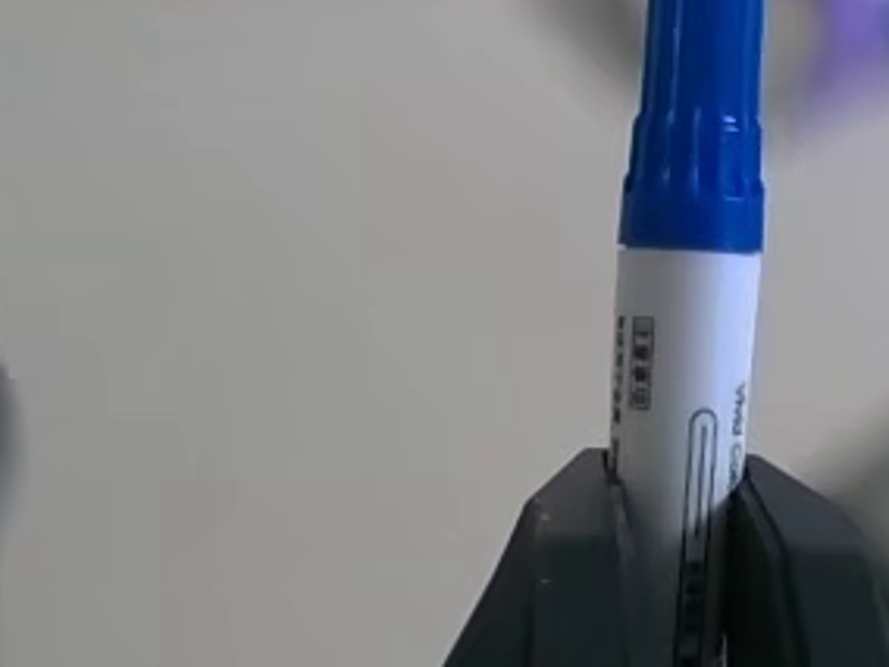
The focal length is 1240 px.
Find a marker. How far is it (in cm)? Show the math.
Pixel: (690, 270)
Endpoints: (611, 446), (742, 454)
Span in pixels = √((742 − 611)² + (454 − 446)²) = 131 px
Physical span ≈ 1.2 cm
Distance from the camera = focal length × physical span ÷ span in pixels = 1240 × 1.2 ÷ 131 = 11.4 cm
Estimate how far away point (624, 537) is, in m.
0.109
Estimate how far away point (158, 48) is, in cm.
39.4
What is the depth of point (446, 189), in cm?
38.7
